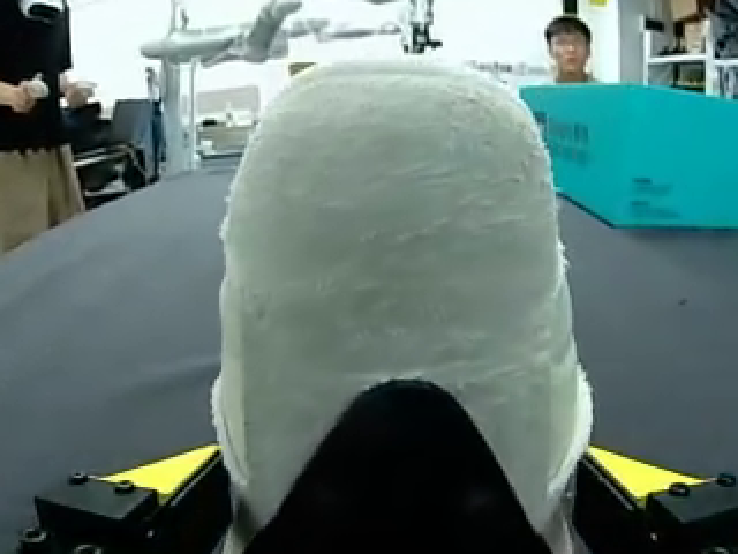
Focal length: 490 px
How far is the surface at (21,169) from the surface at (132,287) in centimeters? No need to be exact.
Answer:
136
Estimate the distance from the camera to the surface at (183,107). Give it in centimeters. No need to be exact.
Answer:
200
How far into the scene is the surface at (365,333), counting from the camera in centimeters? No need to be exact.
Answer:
6
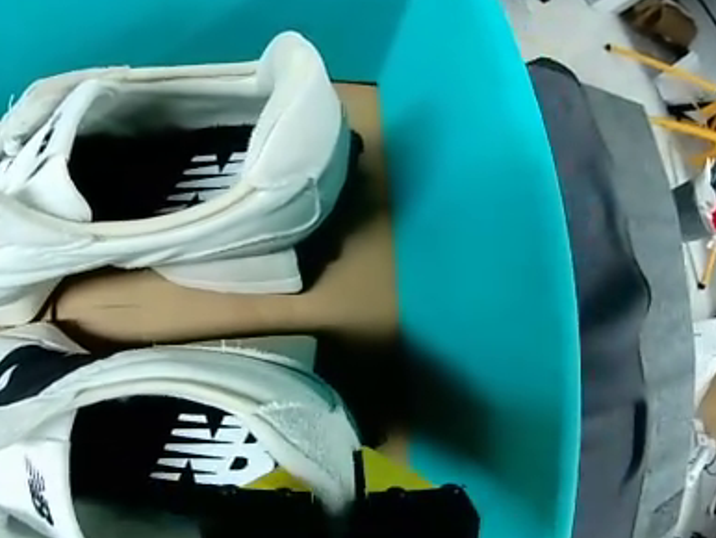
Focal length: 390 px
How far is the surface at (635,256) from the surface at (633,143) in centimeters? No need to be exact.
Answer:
12
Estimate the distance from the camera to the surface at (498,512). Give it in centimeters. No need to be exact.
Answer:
11
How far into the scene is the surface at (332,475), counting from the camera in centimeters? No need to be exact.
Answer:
9
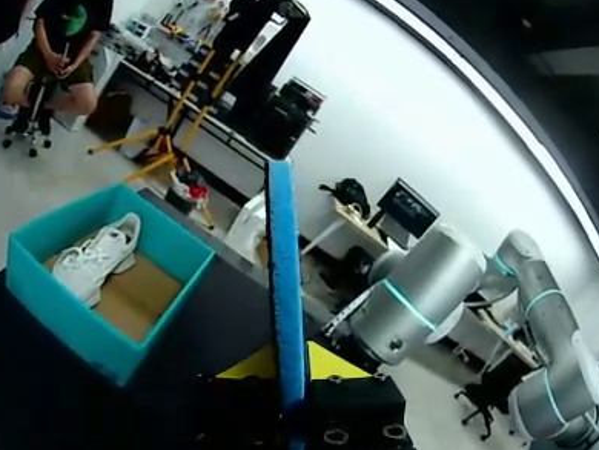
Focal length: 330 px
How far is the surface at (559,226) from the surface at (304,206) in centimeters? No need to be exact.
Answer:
320
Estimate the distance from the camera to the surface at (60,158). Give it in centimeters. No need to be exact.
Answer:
194
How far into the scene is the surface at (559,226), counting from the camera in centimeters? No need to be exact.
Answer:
309
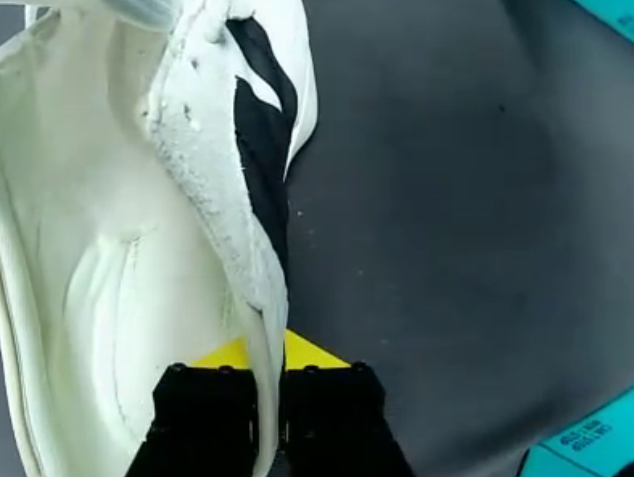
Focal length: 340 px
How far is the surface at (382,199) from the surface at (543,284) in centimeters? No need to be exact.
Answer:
12
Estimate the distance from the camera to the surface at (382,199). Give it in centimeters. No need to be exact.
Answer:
17
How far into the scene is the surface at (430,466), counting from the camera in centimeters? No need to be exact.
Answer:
16
